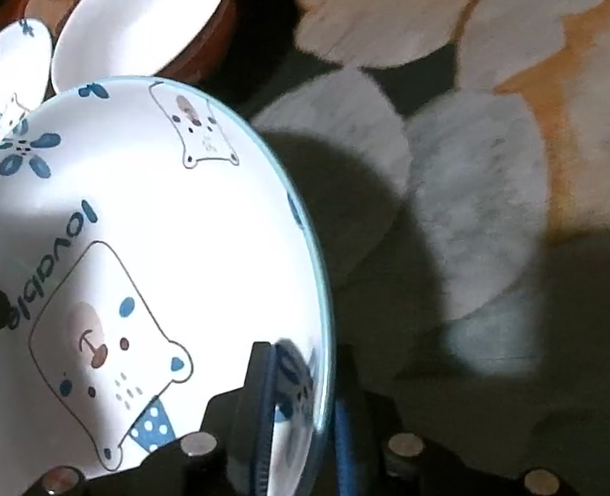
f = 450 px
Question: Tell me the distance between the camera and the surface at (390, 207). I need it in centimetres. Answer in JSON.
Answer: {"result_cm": 17.1}

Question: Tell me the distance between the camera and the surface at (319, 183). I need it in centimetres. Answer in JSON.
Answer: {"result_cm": 18.3}

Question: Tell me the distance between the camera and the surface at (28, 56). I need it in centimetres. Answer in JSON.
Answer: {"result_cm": 27.1}

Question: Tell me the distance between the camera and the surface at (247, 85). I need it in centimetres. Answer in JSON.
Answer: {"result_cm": 20.8}

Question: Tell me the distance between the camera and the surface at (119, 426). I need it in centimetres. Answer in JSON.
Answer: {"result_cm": 14.3}

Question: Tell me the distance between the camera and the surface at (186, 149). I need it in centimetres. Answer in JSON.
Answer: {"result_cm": 14.1}

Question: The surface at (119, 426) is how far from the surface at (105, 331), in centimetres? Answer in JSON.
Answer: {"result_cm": 3.5}

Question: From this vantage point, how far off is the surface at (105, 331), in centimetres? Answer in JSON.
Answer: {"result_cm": 15.2}

